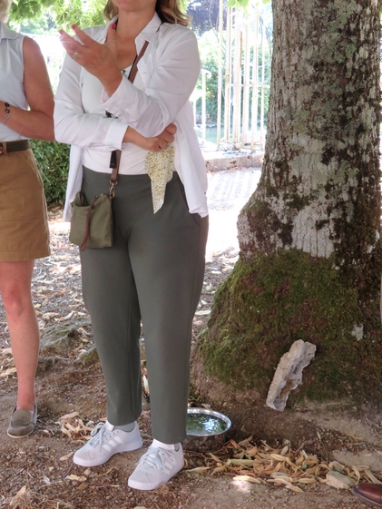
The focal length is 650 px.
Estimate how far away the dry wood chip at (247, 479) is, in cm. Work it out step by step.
Edges: (233, 477), (261, 480)
Actual size ≈ 11.6 cm
Size in pixels = √((261 - 233)² + (480 - 477)²) = 28 px
Distance from the camera = focal length · actual size / size in pixels = 650 · 11.6 / 28 = 269.3 cm
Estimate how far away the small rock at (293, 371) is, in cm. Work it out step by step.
Edges: (305, 341), (272, 409)
Actual size ≈ 34.0 cm
Size in pixels = √((305 - 272)² + (409 - 341)²) = 76 px
Distance from the camera = focal length · actual size / size in pixels = 650 · 34.0 / 76 = 290.8 cm
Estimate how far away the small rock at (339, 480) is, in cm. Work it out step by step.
Edges: (325, 475), (352, 487)
Actual size ≈ 11.8 cm
Size in pixels = √((352 - 325)² + (487 - 475)²) = 30 px
Distance from the camera = focal length · actual size / size in pixels = 650 · 11.8 / 30 = 255.7 cm
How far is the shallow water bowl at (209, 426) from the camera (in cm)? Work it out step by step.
Edges: (186, 426), (231, 426)
Actual size ≈ 20.4 cm
Size in pixels = 231 - 186 = 45 px
Distance from the camera = focal length · actual size / size in pixels = 650 · 20.4 / 45 = 294.7 cm
